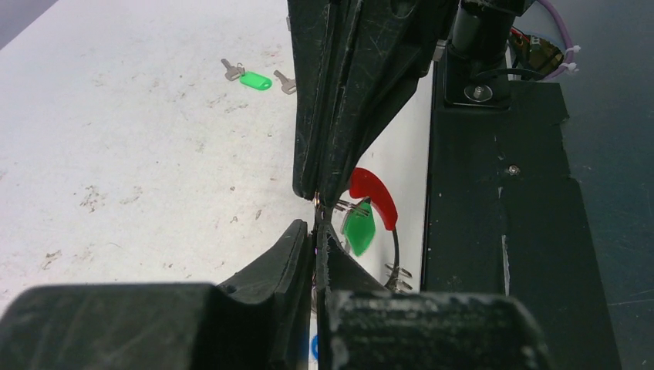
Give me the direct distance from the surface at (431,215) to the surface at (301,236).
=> 21.6 centimeters
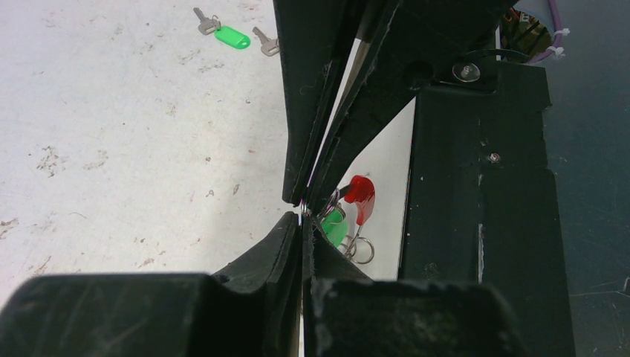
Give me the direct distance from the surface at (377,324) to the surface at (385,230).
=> 26.2 centimeters
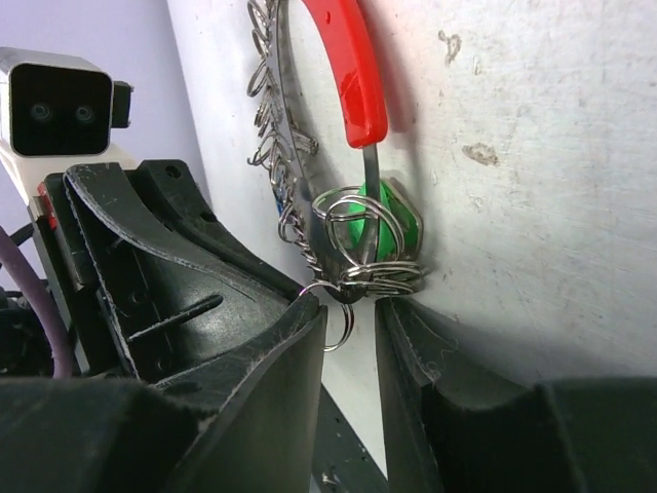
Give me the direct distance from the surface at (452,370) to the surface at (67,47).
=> 68.6 centimeters
